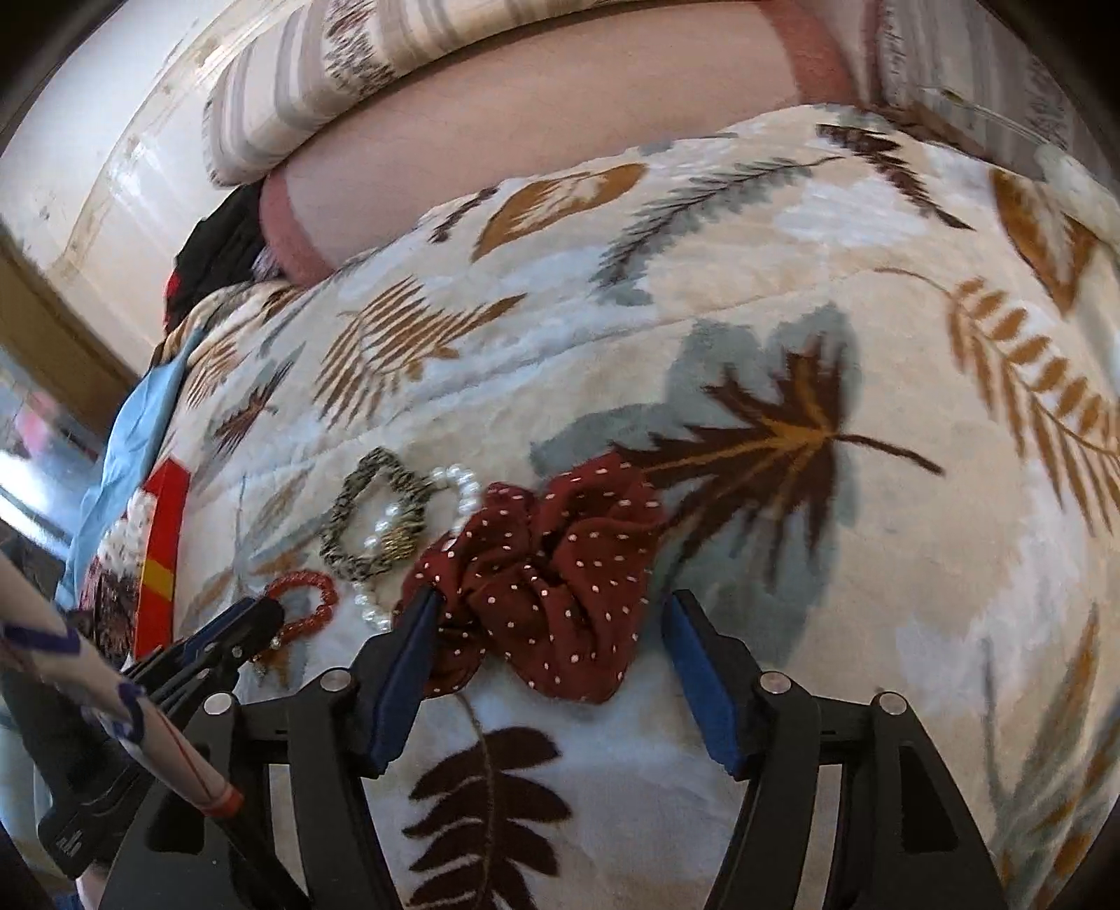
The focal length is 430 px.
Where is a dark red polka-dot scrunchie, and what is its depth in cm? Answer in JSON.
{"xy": [542, 579], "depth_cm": 10.8}
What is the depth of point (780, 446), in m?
0.134
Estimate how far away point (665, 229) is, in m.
0.218
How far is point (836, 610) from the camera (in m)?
0.101
